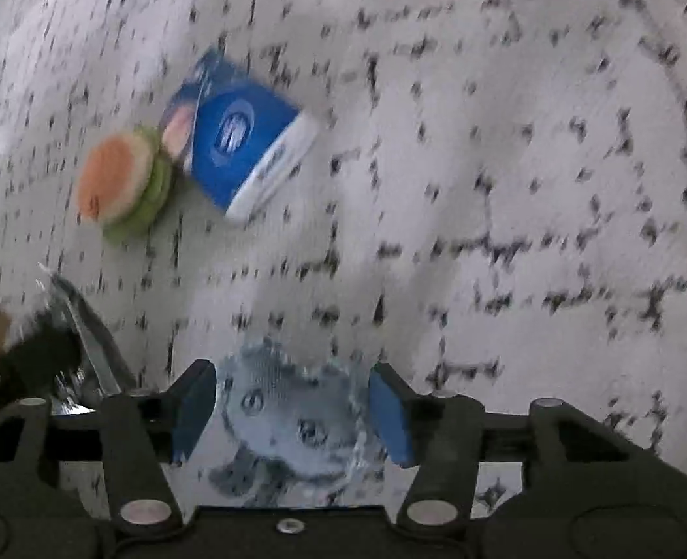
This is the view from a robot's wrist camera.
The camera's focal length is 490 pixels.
The burger plush at (123, 193) or point (34, 367), which one's closer?
Answer:
point (34, 367)
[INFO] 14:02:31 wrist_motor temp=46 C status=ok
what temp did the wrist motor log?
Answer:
46 C
Can you tell if the tissue pack at (247, 144) is more than 11 cm away from the camera?
Answer:
yes
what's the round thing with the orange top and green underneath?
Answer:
It looks like a toy burger.
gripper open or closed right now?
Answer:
The gripper is open, with a wide gap between its fingers.
Which sits in front relative to the camera, point (536, 288) or point (411, 30)?
Answer:
point (536, 288)
Along the viewing direction, how far away is point (525, 44)?
Answer:
17.4 cm
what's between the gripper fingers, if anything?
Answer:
a pale blue-grey plush toy
